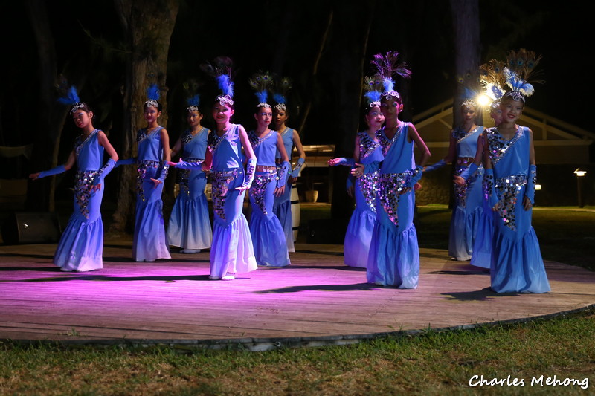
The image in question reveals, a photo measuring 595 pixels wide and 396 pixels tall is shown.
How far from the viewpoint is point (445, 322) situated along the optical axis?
5.92m

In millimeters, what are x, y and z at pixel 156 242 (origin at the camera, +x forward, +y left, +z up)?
(10258, 1758, -557)

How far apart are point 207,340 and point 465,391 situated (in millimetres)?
1731

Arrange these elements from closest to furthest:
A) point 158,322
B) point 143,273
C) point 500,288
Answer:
point 158,322 → point 500,288 → point 143,273

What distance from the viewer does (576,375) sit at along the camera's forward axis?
4.72 meters

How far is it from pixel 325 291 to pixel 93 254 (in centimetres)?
310

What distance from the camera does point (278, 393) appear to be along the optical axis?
14.6 feet

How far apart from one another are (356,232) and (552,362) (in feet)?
14.9

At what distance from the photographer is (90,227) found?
366 inches

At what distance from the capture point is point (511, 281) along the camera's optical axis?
7324mm

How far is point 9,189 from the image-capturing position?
1505 inches

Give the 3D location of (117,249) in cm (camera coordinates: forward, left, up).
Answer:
(1184, 260, -74)

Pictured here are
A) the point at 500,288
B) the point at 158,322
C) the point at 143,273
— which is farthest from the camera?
the point at 143,273

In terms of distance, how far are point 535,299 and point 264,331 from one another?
8.76 ft

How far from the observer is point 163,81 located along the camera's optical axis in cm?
1399

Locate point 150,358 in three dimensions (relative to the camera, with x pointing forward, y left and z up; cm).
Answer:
(507, 90, -99)

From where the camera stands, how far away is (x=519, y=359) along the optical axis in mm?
5078

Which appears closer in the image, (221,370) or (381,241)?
(221,370)

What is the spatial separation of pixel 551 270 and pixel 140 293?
4568mm

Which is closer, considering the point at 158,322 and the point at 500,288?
the point at 158,322

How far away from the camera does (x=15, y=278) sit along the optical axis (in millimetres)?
8445

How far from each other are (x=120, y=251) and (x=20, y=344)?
621 cm
